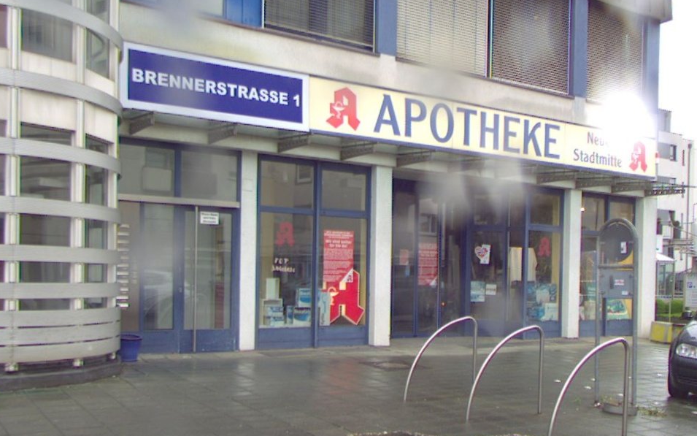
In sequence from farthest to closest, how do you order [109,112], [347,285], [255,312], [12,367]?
[347,285], [255,312], [109,112], [12,367]

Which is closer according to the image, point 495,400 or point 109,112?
point 495,400

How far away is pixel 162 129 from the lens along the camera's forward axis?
10.5 meters

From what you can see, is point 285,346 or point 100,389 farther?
point 285,346

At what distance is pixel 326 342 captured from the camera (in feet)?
39.5

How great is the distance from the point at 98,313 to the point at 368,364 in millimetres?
3844

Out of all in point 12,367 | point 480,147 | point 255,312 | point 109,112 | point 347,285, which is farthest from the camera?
point 480,147

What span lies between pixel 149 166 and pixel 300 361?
170 inches

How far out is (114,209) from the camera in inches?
403

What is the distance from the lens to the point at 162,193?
12.2m

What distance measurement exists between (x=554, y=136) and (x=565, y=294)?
3.16 m

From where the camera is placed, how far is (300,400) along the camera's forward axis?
23.9 ft

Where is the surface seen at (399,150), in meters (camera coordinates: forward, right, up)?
(12.77, 0.89, 1.10)

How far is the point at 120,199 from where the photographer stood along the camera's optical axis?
10261 millimetres

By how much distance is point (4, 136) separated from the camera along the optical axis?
7447 millimetres

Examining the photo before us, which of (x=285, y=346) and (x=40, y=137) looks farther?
(x=285, y=346)

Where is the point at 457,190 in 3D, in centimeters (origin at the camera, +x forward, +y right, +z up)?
(1539, 229, 53)

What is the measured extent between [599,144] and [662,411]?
8684 millimetres

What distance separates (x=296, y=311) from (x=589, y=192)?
7411mm

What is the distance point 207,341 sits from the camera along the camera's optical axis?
10.9 m

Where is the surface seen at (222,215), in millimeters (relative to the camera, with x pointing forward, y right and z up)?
(12012, -2078, 28)

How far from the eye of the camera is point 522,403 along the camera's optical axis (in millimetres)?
7680

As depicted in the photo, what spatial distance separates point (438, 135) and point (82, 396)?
7.98 metres
